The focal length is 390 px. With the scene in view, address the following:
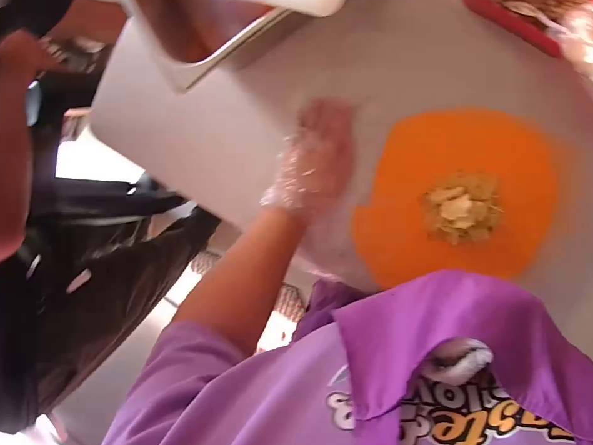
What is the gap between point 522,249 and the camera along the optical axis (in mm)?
461

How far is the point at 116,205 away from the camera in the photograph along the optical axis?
0.922 m

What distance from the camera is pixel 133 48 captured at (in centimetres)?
52.1

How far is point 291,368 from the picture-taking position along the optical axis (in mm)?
237

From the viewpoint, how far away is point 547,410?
0.531 ft

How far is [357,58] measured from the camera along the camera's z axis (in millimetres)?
459

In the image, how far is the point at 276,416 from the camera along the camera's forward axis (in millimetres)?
203

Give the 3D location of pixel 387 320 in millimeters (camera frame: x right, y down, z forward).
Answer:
(63, 70, 260)

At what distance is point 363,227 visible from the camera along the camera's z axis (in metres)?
0.494

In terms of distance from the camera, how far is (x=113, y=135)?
1.855ft
